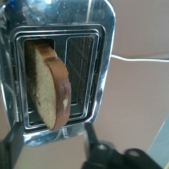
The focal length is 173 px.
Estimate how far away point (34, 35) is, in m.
0.20
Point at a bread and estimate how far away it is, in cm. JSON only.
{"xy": [50, 90], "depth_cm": 19.6}
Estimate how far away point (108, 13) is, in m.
0.21
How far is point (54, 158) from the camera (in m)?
0.63
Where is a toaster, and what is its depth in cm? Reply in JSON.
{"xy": [52, 10], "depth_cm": 18.7}
